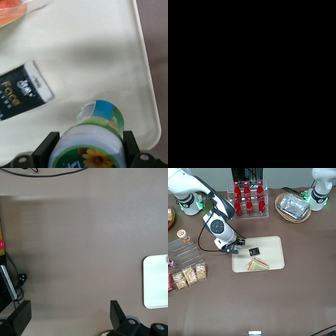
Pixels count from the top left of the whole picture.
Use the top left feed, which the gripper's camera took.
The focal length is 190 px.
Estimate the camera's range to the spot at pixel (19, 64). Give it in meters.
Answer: About 0.254 meters
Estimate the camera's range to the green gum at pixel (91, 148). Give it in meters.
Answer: About 0.121 meters
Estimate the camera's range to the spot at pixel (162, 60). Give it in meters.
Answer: About 0.214 meters
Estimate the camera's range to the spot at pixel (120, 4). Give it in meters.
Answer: About 0.200 meters
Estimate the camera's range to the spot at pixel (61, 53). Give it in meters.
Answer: About 0.236 meters
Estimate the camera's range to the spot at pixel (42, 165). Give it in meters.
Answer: About 0.119 meters
